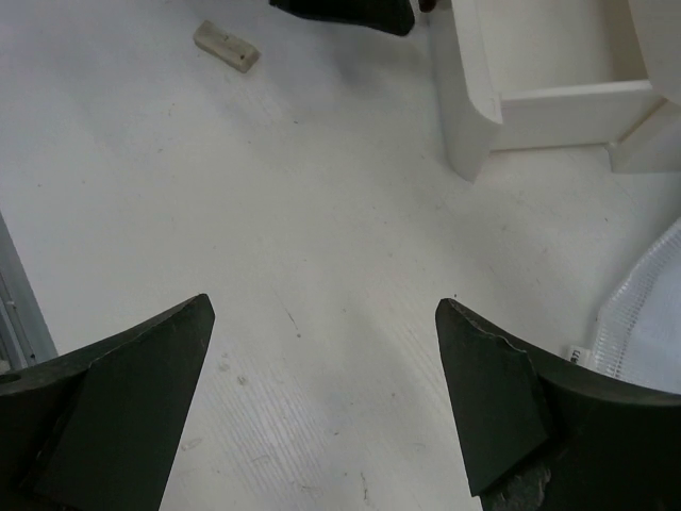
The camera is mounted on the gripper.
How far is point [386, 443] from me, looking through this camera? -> 260 millimetres
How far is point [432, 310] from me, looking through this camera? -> 278 millimetres
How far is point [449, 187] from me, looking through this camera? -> 297 millimetres
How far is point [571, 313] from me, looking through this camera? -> 269 millimetres
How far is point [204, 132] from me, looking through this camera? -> 327 millimetres
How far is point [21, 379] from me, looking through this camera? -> 76 millimetres
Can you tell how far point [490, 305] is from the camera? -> 275 millimetres
